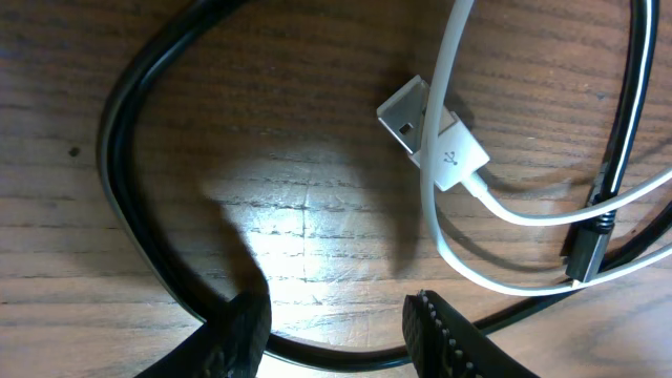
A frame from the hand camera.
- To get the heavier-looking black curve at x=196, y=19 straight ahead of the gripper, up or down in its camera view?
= up
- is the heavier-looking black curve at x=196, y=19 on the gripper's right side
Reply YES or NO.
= NO
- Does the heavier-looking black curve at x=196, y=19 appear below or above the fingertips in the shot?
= above
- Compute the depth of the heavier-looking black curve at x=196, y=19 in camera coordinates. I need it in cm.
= 5.6
